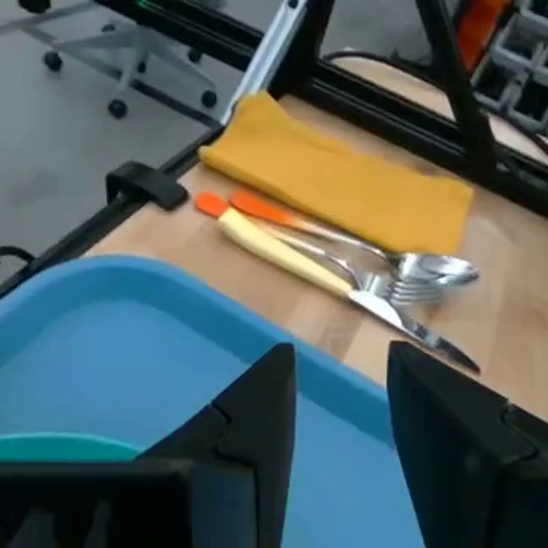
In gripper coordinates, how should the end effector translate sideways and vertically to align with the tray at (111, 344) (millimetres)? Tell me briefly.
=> You'd move 113 mm to the left and 82 mm down.
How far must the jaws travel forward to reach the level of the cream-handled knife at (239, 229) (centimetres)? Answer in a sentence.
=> Only counting the approach direction, the cream-handled knife at (239, 229) is forward of the fingertip plane by 25.6 cm.
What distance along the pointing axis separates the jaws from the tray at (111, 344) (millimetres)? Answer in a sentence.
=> To be level with the tray at (111, 344), the gripper must still advance 158 mm.
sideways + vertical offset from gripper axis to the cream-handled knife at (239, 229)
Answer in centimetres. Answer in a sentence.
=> It's 4.7 cm to the left and 3.9 cm down in the gripper's frame.
